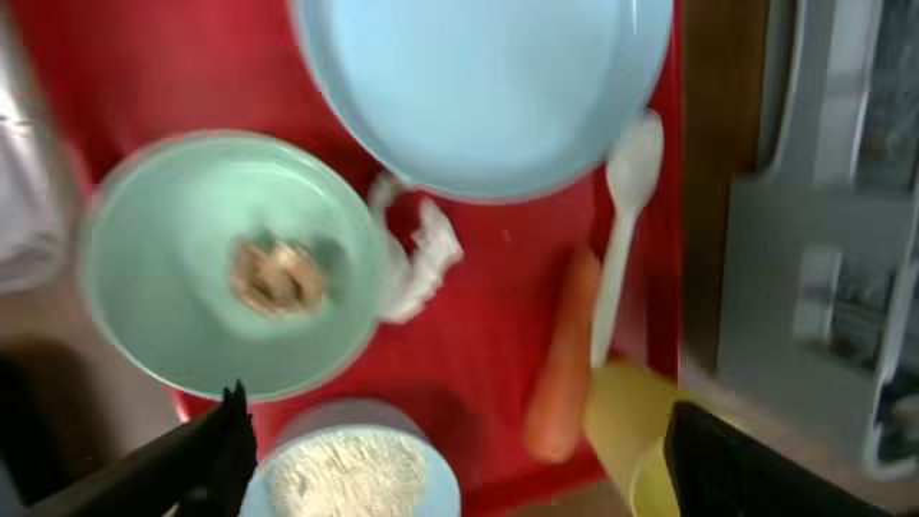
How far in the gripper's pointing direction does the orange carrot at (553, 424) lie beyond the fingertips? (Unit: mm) 136 mm.
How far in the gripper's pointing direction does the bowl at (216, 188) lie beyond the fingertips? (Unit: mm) 127 mm.
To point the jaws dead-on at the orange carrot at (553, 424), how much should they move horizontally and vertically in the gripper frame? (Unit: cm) Right by 5.6 cm, then down by 13.8 cm.
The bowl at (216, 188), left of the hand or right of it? Left.
